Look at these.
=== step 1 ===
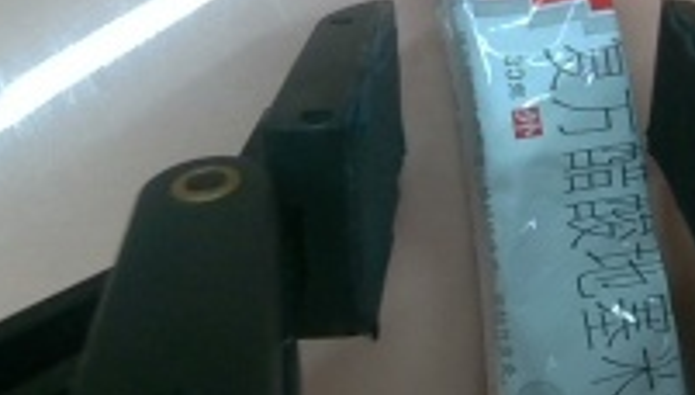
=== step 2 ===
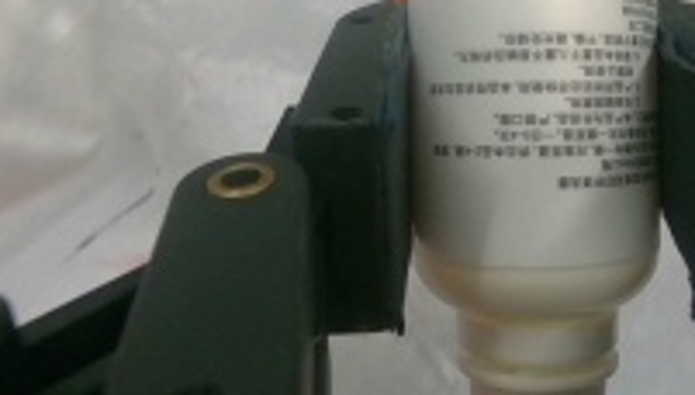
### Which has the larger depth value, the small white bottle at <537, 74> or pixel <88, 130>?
pixel <88, 130>

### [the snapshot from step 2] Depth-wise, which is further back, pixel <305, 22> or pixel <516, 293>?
pixel <305, 22>

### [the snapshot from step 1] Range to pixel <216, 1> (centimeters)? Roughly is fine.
11 cm

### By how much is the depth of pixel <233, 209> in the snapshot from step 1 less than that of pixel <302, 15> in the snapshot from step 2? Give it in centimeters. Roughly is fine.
15 cm

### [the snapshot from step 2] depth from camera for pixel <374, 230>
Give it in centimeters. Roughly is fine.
7 cm

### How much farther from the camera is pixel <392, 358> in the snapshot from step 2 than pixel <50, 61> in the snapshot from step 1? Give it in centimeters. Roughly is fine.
6 cm

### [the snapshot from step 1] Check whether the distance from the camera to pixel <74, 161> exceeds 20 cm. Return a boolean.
false

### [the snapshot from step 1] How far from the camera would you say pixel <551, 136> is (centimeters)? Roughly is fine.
9 cm

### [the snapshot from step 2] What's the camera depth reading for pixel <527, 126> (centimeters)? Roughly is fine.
7 cm

